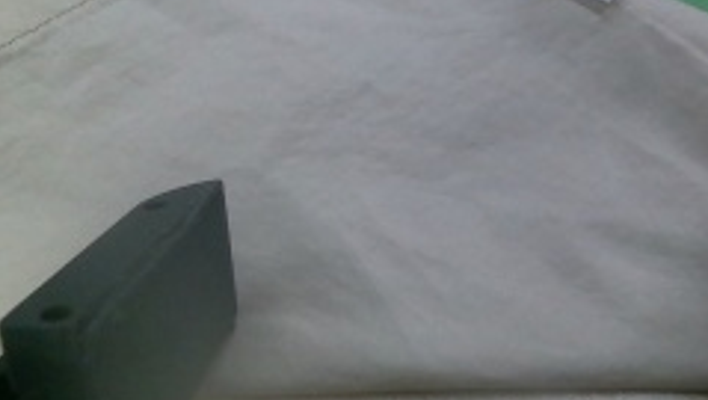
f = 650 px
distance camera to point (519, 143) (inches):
3.8
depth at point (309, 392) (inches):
3.4
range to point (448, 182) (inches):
3.8
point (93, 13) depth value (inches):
4.7
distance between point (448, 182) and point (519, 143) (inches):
0.5
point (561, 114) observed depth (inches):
4.1
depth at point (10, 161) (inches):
4.1
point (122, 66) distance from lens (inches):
4.4
